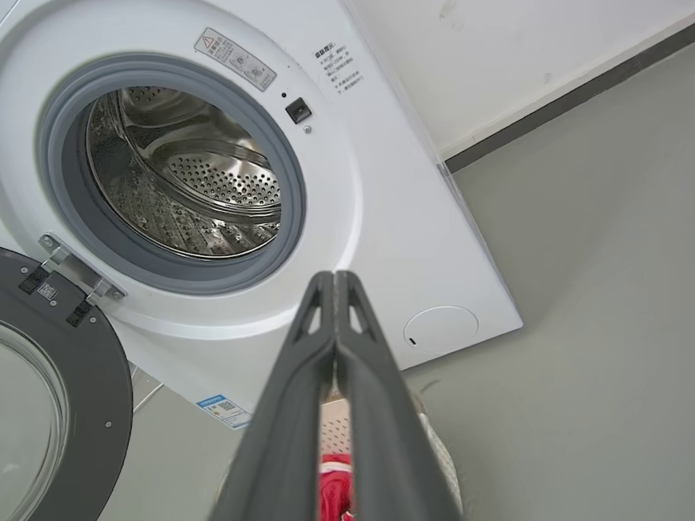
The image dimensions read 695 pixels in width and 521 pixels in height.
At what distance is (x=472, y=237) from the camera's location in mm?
523

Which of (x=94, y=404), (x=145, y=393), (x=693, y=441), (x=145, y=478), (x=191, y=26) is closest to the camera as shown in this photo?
(x=191, y=26)

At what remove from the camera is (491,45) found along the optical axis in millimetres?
924

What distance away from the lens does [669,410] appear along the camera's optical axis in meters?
0.48

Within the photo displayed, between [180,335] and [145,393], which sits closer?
[180,335]

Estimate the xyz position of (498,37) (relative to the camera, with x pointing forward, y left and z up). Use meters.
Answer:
(0.913, -0.344, 0.512)

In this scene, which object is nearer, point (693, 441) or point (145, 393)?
point (693, 441)

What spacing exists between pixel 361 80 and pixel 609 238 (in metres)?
0.54

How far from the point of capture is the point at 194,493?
2.660 ft

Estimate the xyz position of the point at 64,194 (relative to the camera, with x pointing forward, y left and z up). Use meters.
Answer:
(0.508, 0.381, 0.090)

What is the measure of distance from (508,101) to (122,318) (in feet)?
3.22

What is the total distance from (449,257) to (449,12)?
0.66 metres

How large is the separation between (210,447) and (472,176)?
92.6cm

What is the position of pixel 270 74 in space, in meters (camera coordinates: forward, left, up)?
(0.415, 0.083, 0.197)

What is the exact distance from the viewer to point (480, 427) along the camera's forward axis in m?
0.59

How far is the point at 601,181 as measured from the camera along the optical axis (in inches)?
31.02

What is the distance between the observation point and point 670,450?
448 millimetres

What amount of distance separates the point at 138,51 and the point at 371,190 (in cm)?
29.1

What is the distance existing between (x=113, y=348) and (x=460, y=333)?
0.54m

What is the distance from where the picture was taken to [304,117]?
17.39 inches

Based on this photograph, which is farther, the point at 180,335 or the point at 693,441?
the point at 180,335

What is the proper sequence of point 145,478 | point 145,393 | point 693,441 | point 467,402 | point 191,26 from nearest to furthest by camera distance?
point 191,26 → point 693,441 → point 467,402 → point 145,478 → point 145,393

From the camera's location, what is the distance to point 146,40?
391 mm
